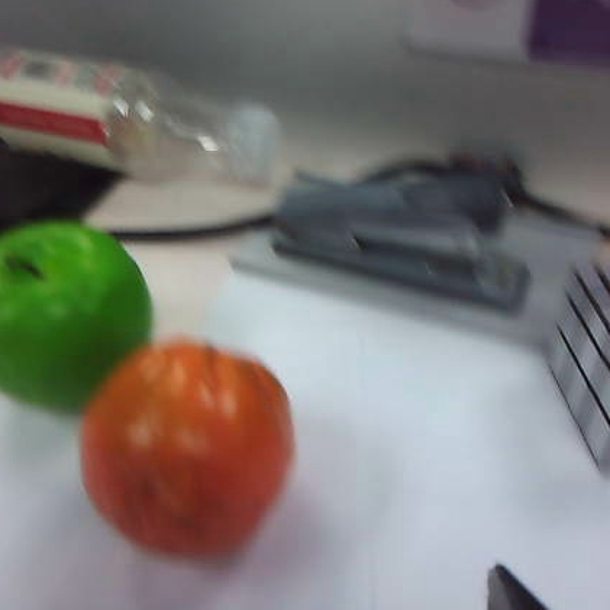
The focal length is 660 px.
Determine whether the orange or the stapler is closer to the gripper's fingertip. The orange
Left or right of the gripper: the apple? Left
From the fingertips, how far forward (along the gripper axis) is the apple? 16.3 centimetres
